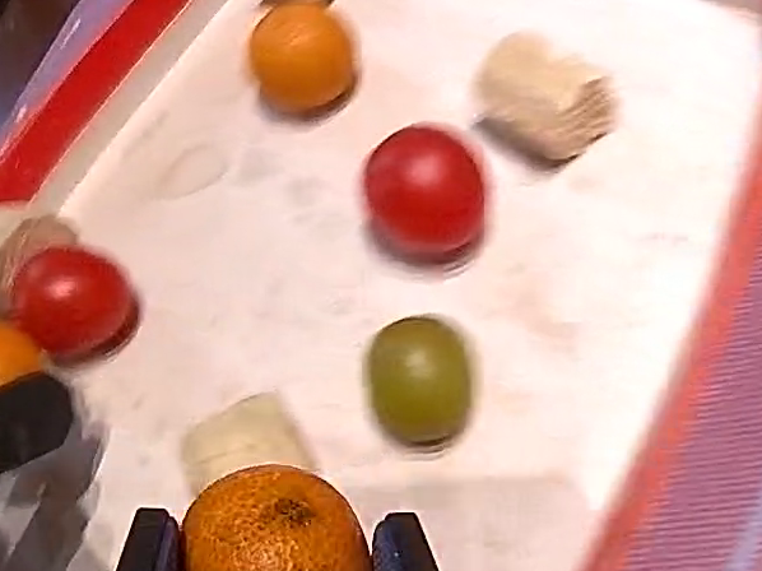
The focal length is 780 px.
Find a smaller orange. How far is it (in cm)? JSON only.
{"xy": [305, 56], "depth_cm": 21.8}
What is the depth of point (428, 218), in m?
0.18
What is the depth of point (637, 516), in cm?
12.9
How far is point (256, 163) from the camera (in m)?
0.23
